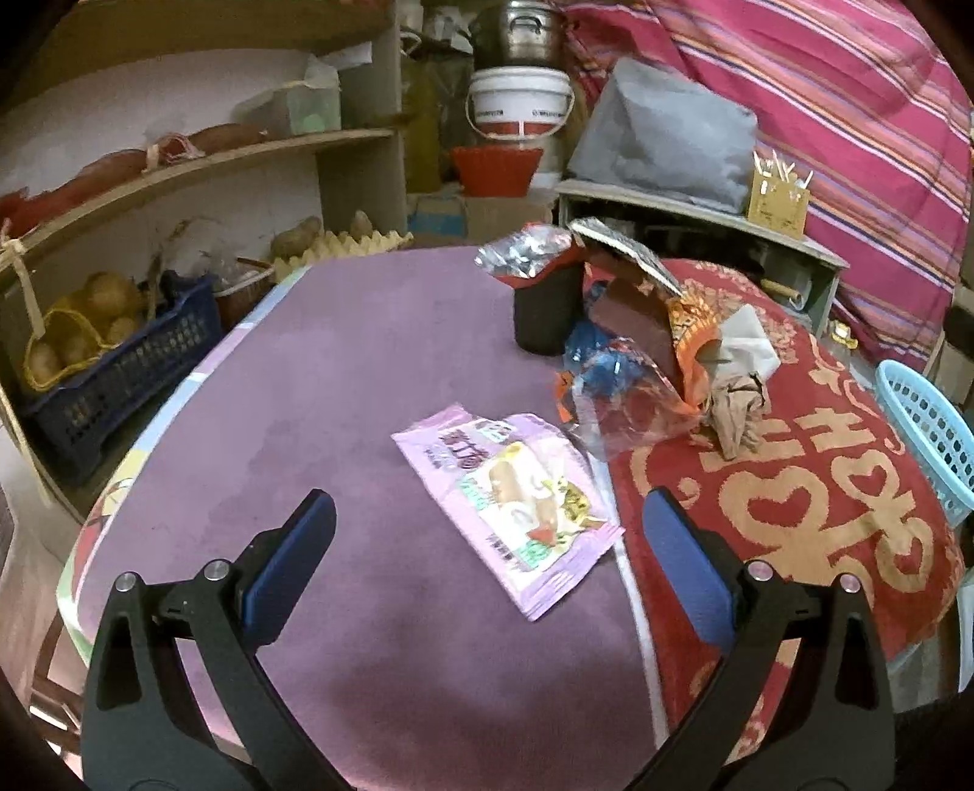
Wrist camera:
Please say whether the pink snack wrapper is too wide for gripper fingers that open to 20cm. True or false? false
If the purple cloth located at column 403, row 660 were slid to the pink snack wrapper, which way would it move in the image, down or up? up
